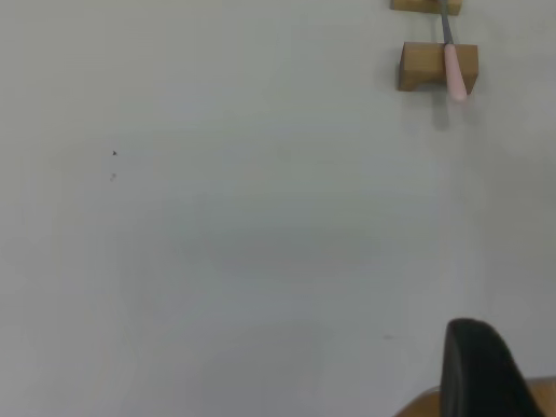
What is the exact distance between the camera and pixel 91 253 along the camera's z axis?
501mm

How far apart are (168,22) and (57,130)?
139 mm

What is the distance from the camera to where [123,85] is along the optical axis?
22.27 inches

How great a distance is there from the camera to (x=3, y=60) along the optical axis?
57.9 centimetres

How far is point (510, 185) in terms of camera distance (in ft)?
1.695

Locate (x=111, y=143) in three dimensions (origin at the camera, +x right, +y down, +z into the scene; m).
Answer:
(-0.135, -0.052, 0.541)

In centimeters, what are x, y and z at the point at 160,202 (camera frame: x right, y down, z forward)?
(-9.2, -0.5, 51.9)

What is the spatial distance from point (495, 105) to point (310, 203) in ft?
0.586

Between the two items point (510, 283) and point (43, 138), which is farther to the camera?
point (43, 138)

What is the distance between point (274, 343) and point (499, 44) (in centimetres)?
32.6

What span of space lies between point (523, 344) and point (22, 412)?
1.144 feet

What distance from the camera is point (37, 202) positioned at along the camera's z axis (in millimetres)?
521

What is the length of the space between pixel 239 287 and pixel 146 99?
18.5 cm

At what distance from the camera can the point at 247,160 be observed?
1.748 ft

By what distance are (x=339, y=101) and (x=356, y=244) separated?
12.9 cm

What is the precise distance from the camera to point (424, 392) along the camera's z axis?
1.483ft

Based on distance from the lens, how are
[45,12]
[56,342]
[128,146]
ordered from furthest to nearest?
[45,12], [128,146], [56,342]

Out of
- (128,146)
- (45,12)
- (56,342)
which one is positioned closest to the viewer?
(56,342)

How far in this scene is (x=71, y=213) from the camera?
20.31 inches

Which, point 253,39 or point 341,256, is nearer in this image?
point 341,256

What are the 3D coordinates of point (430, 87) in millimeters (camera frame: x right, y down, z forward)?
(129, -102, 557)

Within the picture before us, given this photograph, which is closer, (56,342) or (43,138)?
(56,342)

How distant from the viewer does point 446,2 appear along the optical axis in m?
0.577
